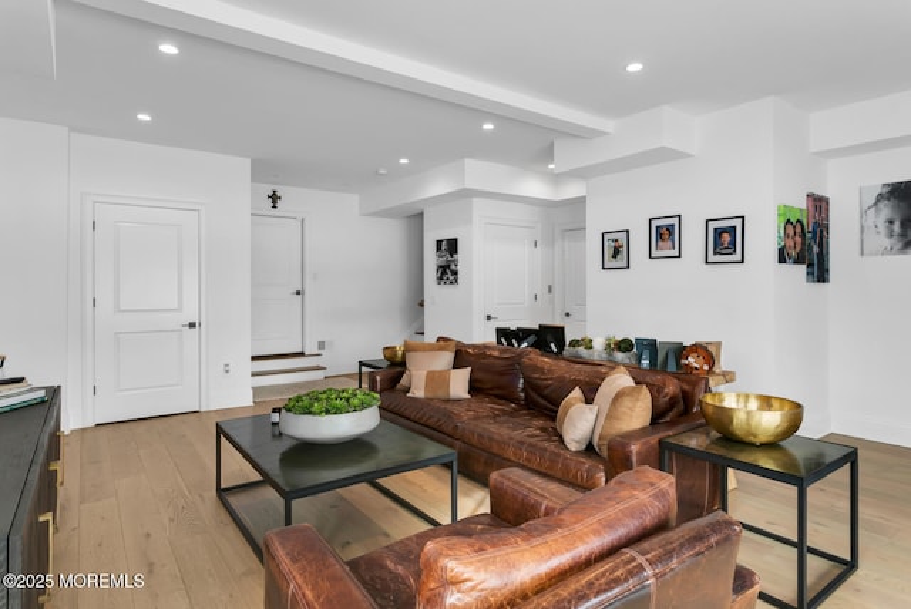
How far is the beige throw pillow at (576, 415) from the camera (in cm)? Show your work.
Edges: (582, 391), (568, 449)
Physical span ≈ 30.6 cm
Span in pixels = √((582 − 568)² + (449 − 391)²) = 60 px
Focal length ≈ 530 px
Depth = focal length × physical span / span in pixels = 530 × 30.6 / 60 = 270.3 cm
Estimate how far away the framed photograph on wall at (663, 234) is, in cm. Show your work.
Edges: (664, 216), (664, 258)
Physical span ≈ 35.9 cm
Span in pixels = 258 − 216 = 42 px
Depth = focal length × physical span / span in pixels = 530 × 35.9 / 42 = 453.0 cm
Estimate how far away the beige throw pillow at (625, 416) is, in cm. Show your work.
Edges: (592, 441), (651, 398)
Physical span ≈ 35.2 cm
Span in pixels = √((651 − 592)² + (441 − 398)²) = 73 px
Depth = focal length × physical span / span in pixels = 530 × 35.2 / 73 = 255.6 cm
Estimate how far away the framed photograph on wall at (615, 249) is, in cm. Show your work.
Edges: (615, 230), (615, 269)
Physical span ≈ 36.1 cm
Span in pixels = 269 − 230 = 39 px
Depth = focal length × physical span / span in pixels = 530 × 36.1 / 39 = 490.6 cm
